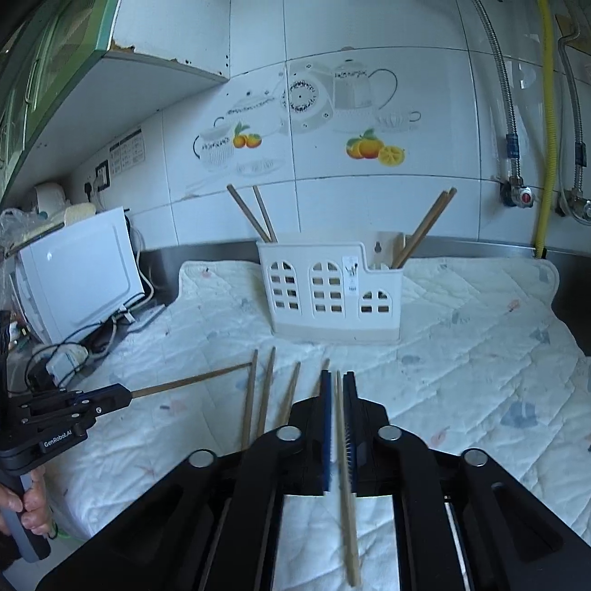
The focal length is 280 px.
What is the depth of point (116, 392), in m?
0.183
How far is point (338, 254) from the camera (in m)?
0.334
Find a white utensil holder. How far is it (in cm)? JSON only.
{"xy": [334, 290], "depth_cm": 35.9}
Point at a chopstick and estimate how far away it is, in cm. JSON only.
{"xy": [446, 196], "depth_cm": 24.1}
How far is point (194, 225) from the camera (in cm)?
57.1
